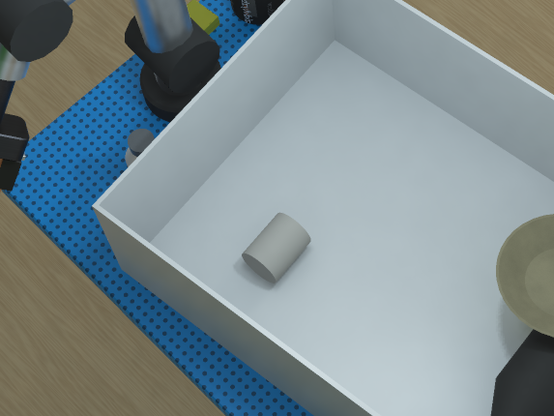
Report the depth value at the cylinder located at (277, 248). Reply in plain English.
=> It's 1.48 meters away.
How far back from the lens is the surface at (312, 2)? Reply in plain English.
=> It's roughly 1.53 meters from the lens.
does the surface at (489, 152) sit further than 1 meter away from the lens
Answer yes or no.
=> yes
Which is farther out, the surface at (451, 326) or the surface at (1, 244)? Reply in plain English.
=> The surface at (1, 244) is the more distant one.
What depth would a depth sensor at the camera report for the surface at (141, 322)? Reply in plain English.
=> Looks like 1.51 meters.
